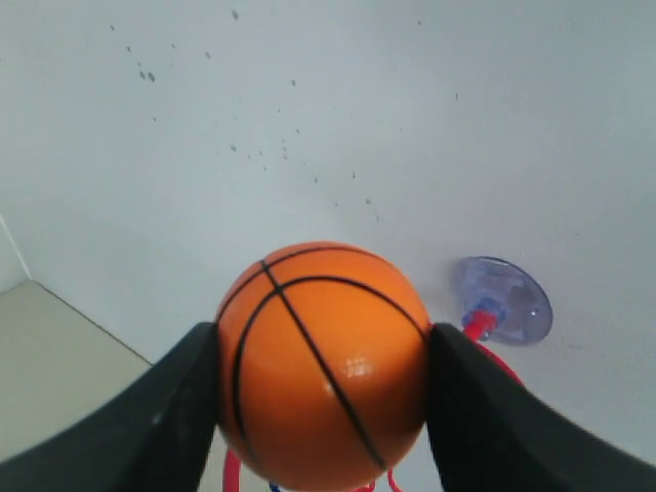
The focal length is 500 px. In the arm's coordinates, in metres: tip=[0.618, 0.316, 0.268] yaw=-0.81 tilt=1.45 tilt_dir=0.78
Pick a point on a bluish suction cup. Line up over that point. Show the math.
Bluish suction cup: pixel (493, 286)
Where the gripper would land: (324, 359)
Offset right in the picture: about 0.060 m
Offset up in the picture: about 0.074 m
Picture right, in the arm's axes = (cos(yaw), sin(yaw)) = (cos(-0.81), sin(-0.81)) = (0.689, -0.724)
Picture up, in the arm's axes = (-sin(yaw), cos(yaw)) = (0.724, 0.689)
Move = offset right * picture right + offset up * picture up = 0.060 * (0.689, -0.724) + 0.074 * (0.724, 0.689) = (0.095, 0.008) m
Target = tip + move = (0.618, 0.316) + (0.095, 0.008) = (0.713, 0.324) m
Distance to move = sqrt(0.095^2 + 0.008^2) = 0.095 m
Lined up before the move (within 0.02 m)? 0.095 >= 0.02, so no
